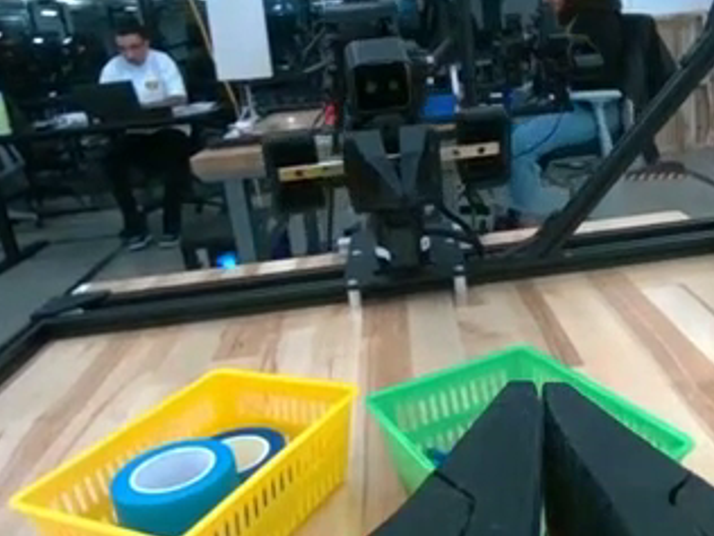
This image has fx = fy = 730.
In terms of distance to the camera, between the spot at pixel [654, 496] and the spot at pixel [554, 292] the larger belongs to the spot at pixel [554, 292].
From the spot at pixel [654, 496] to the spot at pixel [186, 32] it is 4.454 m.
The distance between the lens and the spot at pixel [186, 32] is 4.220 m.
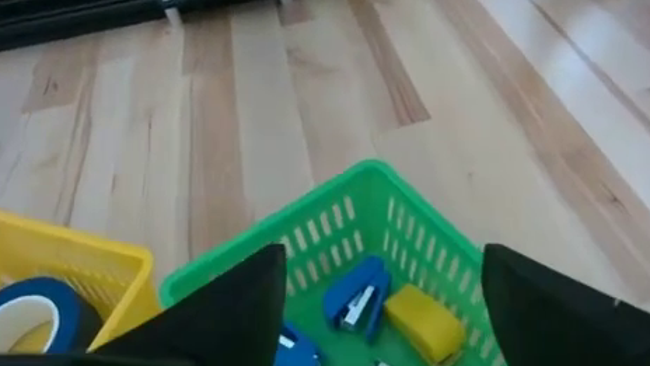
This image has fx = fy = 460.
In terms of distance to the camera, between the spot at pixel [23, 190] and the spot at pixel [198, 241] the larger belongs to the spot at pixel [23, 190].
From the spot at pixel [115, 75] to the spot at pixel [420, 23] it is 0.263 m.
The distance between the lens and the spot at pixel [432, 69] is 0.343 m.
